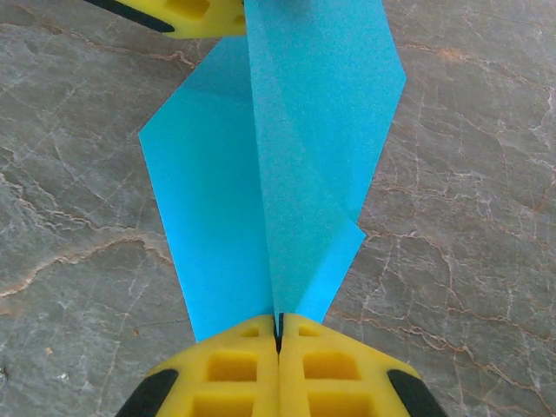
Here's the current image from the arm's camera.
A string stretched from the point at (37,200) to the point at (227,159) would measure 6.9 cm.
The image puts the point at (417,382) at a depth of 6.1 cm.
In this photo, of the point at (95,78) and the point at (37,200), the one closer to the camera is the point at (37,200).
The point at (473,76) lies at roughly 19.0 cm from the camera.
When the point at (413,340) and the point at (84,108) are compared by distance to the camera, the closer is the point at (413,340).
